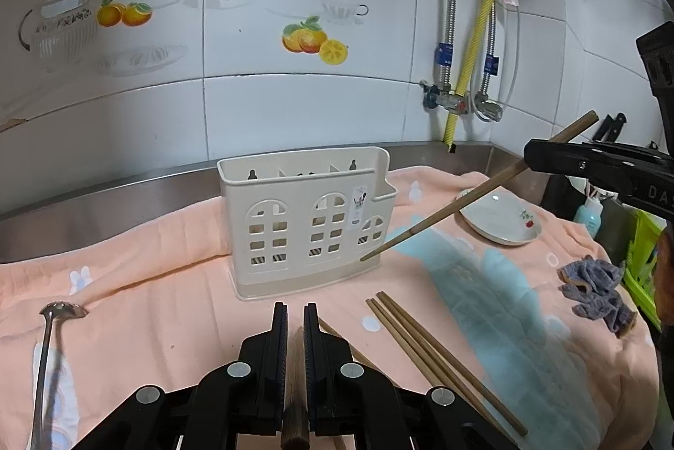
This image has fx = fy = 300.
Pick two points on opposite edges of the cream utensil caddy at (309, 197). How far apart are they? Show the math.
True size: about 15.6 cm
Opposite edges: (303, 149), (320, 286)
Size in pixels = sqrt((320 - 303)^2 + (286 - 149)^2) = 138 px
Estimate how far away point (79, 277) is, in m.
0.30
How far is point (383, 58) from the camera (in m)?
0.37
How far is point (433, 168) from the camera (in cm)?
49.6
